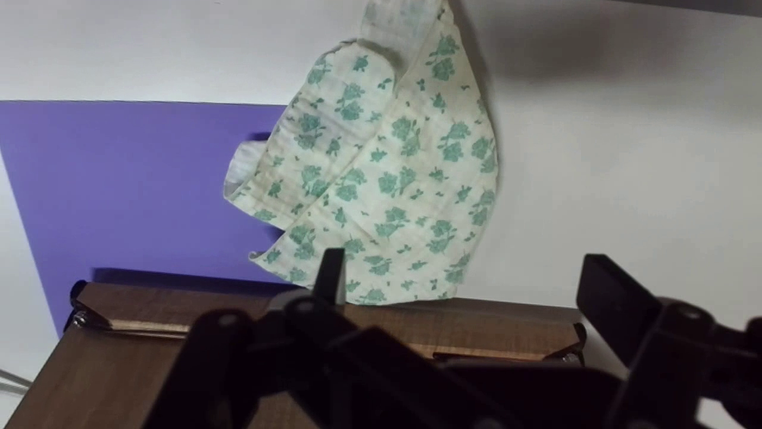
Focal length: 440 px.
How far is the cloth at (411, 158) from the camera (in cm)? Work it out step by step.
Physical span ≈ 15.8 cm
Edges: (286, 109), (495, 192)
Apparent span = √((495 - 286)² + (192 - 109)²) = 225 px
Distance = focal length × physical span / apparent span = 440 × 15.8 / 225 = 30.9 cm
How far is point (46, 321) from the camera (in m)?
0.37
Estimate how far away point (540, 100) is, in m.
0.31
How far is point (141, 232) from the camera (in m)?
0.34
